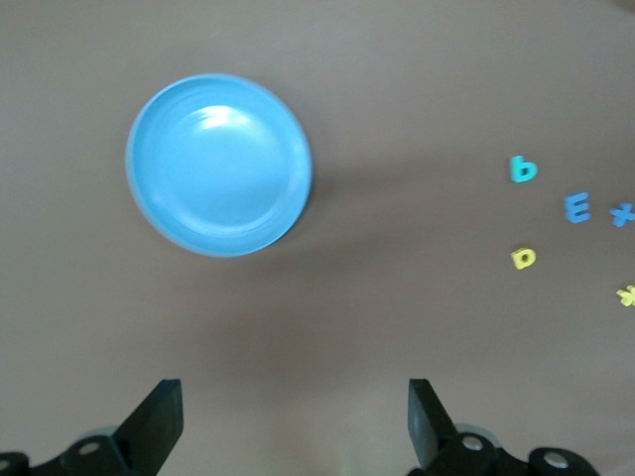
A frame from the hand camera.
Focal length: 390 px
[request] What depth does the camera see the blue plate @ <217, 165> at? Use a full sentence.
[reply] Along the camera's viewing axis, the blue plate @ <217, 165> is 43 cm out.
[request] pointing at the blue plate @ <217, 165>: required horizontal and vertical move
Use a full sentence.
[reply] Before approaching the blue plate @ <217, 165>, the arm must first move 11 cm left and 13 cm up.
